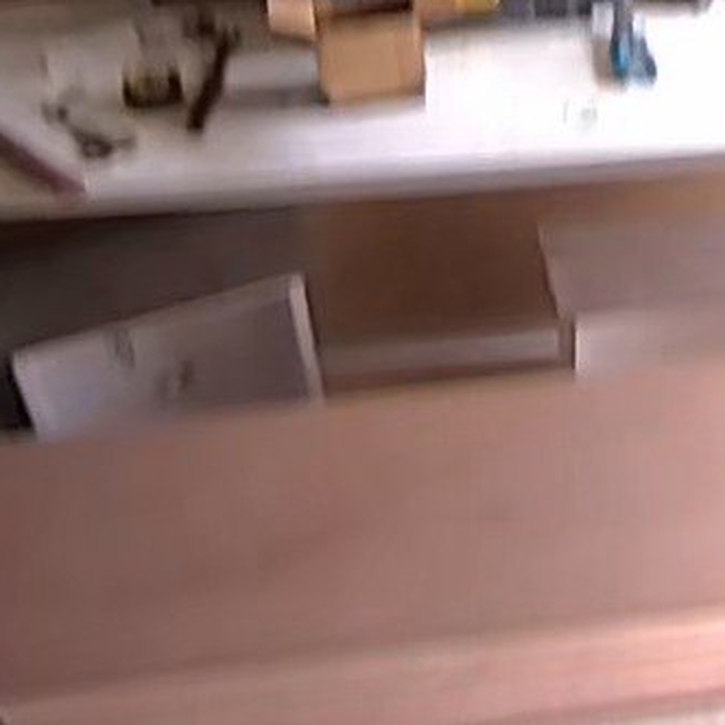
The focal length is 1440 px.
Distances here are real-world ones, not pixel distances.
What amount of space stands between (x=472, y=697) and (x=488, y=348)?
498 mm

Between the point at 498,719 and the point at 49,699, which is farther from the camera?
the point at 49,699

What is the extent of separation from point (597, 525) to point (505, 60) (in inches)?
27.50

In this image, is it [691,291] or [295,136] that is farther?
[691,291]

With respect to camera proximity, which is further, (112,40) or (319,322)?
(319,322)

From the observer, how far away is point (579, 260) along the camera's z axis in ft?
6.515

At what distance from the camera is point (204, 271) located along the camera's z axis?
225.6 cm

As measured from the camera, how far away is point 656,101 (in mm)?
1746

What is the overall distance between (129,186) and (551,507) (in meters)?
0.764

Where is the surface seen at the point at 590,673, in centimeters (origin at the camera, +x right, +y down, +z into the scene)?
(32.1, 44.0, 200.6)

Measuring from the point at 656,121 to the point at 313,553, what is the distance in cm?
84.9

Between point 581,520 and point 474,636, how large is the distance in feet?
0.765

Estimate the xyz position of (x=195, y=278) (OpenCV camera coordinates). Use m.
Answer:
(-0.251, -0.127, 2.249)

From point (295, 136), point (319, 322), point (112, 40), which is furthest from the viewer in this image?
point (319, 322)

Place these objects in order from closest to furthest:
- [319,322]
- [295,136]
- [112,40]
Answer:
[295,136] → [112,40] → [319,322]

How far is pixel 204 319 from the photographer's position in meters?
2.336

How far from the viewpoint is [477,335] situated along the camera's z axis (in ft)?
6.772

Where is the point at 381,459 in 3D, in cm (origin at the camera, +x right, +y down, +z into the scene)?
(2.8, 14.5, 215.3)

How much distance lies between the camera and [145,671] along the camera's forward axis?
86.65 inches

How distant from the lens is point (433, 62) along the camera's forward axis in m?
1.720

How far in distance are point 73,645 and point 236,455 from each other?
0.373 meters

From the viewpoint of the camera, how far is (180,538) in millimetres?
2211

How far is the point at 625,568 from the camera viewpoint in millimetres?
2070
